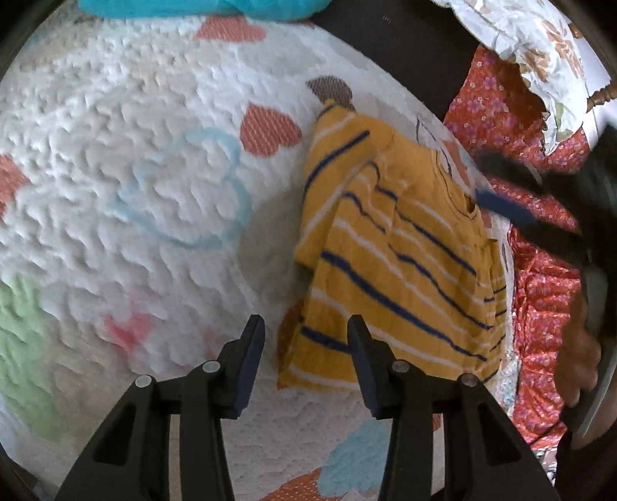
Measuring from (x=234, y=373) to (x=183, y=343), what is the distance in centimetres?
5.5

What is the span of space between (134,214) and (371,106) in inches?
11.76

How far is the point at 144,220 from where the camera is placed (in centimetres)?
11.4

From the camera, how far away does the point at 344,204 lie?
0.141 m

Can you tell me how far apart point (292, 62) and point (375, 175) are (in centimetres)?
18.5

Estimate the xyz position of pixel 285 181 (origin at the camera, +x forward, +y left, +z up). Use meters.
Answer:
(0.172, 0.016, 0.059)

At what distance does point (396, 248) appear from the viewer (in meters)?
0.161

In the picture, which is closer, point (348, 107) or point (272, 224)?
point (272, 224)

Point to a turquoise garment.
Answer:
(200, 7)

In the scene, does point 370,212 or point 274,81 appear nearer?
point 370,212

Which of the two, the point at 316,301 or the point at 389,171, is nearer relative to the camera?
the point at 316,301

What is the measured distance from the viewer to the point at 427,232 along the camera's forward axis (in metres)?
0.184

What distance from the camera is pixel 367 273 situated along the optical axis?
0.139 metres

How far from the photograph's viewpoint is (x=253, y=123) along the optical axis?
0.557 feet

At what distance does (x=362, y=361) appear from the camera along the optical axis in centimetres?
8.8

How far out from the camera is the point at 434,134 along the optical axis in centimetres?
34.9

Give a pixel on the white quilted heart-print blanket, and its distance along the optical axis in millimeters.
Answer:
(154, 192), 120 millimeters

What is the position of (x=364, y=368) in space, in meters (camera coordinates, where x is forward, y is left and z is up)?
(0.084, -0.023, -0.043)

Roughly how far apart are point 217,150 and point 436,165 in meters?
0.284
